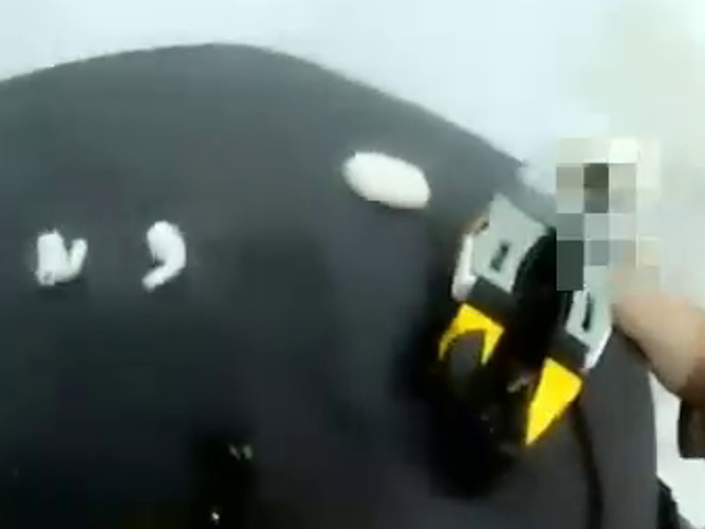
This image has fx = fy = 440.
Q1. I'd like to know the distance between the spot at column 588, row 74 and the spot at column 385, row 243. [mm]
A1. 524mm

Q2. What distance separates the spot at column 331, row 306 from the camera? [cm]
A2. 21.2cm

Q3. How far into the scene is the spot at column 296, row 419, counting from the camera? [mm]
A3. 154mm

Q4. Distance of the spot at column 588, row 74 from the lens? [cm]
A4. 55.6cm

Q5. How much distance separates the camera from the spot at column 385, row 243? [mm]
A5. 277mm

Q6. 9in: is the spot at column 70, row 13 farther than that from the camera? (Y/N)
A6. Y

